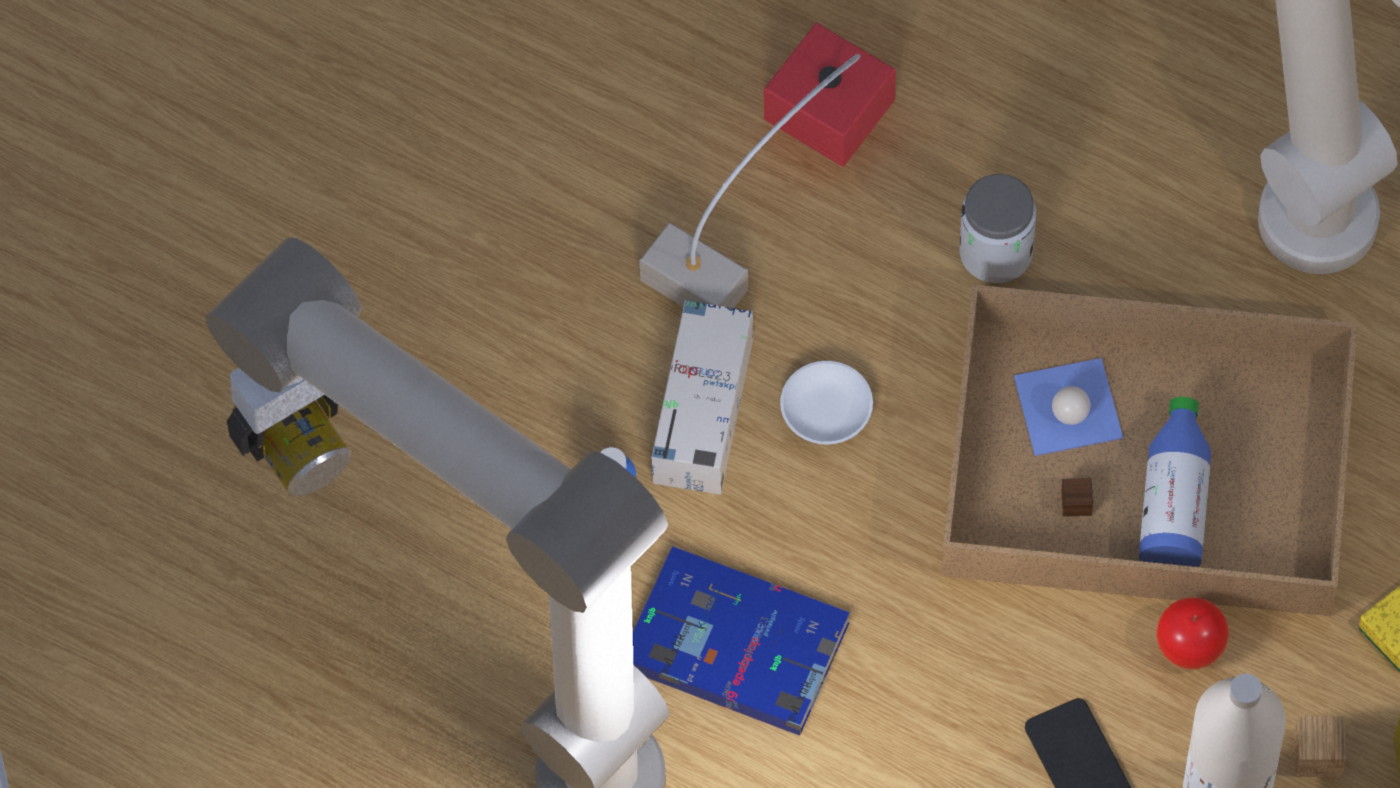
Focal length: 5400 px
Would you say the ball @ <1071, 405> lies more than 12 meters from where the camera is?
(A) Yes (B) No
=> B
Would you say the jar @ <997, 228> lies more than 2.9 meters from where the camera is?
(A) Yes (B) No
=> A
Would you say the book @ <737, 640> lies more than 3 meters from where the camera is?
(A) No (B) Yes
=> B
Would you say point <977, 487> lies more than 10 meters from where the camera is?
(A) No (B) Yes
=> A
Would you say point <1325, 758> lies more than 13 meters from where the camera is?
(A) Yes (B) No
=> B
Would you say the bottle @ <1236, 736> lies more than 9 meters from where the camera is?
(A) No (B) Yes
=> A
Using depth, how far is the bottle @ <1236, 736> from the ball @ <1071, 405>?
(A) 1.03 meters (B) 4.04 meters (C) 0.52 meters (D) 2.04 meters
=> C
